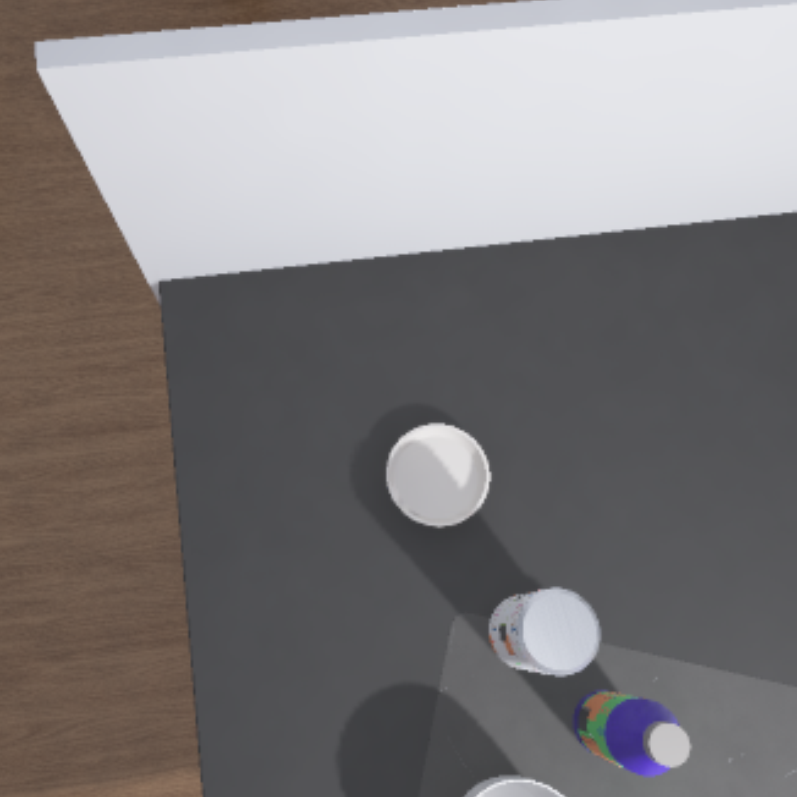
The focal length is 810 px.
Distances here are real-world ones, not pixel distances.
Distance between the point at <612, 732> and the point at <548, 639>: 0.089m
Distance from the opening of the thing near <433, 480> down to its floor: 0.014m
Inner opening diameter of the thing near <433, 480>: 0.091m
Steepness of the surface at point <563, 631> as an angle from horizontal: 0 degrees
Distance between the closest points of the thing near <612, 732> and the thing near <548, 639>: 0.044m
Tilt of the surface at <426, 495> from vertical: 90 degrees
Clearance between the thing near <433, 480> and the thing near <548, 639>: 0.081m
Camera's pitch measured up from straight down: 17 degrees
